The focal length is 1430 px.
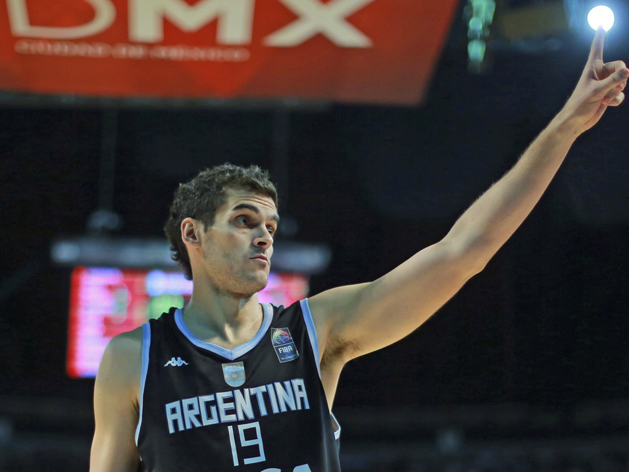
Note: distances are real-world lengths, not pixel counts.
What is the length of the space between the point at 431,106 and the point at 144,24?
9.85 m

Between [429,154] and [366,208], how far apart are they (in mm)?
1416

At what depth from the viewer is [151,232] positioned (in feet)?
62.0

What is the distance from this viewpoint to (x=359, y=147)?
18.8 m

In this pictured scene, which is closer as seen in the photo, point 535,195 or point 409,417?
point 535,195

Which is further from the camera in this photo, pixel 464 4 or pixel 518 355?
pixel 518 355

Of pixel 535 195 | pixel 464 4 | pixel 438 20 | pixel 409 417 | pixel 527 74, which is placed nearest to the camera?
pixel 535 195

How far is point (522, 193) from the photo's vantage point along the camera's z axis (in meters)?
4.06

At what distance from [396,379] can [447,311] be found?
114 cm

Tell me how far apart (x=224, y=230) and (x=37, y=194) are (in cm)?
1437

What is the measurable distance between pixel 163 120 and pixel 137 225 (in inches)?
56.8

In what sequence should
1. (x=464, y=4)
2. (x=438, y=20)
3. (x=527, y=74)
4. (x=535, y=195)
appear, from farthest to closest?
(x=527, y=74)
(x=464, y=4)
(x=438, y=20)
(x=535, y=195)

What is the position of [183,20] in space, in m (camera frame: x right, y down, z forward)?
(-0.73, -1.20, 7.97)

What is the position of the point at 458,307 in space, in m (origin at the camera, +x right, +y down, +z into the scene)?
(1.93, 0.96, 19.19)

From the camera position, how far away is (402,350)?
1927 centimetres

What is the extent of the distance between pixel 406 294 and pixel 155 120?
14.4 meters

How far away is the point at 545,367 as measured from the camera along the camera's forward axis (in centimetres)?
1802

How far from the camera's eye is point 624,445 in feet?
61.9

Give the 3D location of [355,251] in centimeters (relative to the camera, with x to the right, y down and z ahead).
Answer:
(55, 20, 1926)

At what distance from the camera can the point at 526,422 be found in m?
19.6

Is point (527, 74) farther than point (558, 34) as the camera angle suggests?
Yes

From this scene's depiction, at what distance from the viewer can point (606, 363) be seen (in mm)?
17905

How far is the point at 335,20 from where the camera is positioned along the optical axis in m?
7.97
